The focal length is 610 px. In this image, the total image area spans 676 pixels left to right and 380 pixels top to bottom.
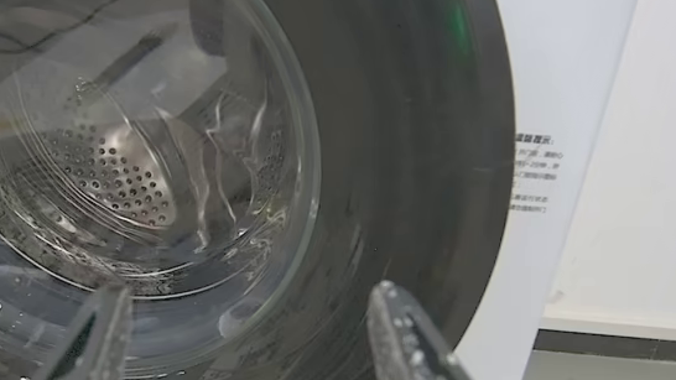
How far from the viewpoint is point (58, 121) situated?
1.353 ft

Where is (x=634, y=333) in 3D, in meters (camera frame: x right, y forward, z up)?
(0.500, 1.099, -0.248)

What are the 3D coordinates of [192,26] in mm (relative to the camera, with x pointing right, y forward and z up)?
(-87, 374, 97)

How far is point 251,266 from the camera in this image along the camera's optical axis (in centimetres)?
41.2

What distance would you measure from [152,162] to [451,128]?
0.214 meters

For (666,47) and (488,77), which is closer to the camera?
(488,77)

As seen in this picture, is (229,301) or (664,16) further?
(664,16)

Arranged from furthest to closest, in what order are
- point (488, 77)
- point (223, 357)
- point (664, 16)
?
point (664, 16), point (223, 357), point (488, 77)

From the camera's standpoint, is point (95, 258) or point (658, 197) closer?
point (95, 258)

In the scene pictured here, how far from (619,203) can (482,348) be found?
2.263 feet

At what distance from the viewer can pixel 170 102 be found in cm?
40.8

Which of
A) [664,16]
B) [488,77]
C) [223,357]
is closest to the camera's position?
[488,77]

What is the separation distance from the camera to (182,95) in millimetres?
405

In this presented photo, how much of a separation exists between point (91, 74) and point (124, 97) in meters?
0.026

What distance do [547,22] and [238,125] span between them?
0.614ft

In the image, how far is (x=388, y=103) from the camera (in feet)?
1.059

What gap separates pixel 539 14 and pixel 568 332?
34.55 inches

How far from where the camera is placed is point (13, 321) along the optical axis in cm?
41.2

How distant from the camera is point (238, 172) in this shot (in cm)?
42.3

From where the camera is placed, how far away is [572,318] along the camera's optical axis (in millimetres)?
1091

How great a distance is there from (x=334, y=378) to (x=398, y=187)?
0.422 ft

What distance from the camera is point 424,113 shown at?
31.9 centimetres

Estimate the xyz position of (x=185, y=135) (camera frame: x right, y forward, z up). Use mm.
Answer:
(-104, 418, 37)
